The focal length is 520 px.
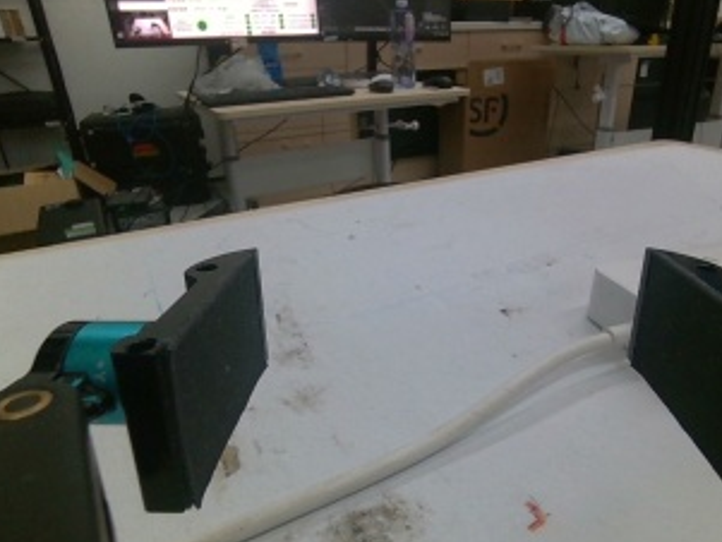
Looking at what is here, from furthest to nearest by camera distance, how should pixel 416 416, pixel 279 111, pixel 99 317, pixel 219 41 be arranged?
pixel 219 41 → pixel 279 111 → pixel 99 317 → pixel 416 416

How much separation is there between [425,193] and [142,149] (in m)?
2.441

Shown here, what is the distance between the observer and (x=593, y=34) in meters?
2.199

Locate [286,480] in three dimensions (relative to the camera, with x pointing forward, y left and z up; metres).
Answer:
(0.186, 0.026, -0.074)

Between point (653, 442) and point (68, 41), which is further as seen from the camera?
point (68, 41)

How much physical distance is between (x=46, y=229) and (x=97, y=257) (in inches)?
50.00

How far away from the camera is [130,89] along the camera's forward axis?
285.0 cm

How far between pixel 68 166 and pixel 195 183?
1.955 ft

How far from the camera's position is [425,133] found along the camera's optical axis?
2874mm

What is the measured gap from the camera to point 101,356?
0.261 ft

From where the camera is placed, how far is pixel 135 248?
0.399 metres

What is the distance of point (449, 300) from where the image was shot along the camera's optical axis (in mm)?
300

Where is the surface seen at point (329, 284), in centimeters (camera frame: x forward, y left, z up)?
(32.9, 1.9, -0.8)

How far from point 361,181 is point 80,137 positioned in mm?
1474

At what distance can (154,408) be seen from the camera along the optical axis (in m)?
0.070

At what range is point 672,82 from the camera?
1.373 meters

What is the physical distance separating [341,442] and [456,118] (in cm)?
268.1

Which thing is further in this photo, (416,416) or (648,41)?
(648,41)

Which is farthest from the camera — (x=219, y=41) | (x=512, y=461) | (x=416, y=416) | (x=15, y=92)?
(x=15, y=92)

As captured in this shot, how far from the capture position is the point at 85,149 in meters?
2.581

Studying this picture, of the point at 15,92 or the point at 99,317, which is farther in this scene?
the point at 15,92

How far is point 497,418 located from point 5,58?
3.250m

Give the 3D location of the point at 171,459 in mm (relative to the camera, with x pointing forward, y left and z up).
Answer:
(73, 26, -26)
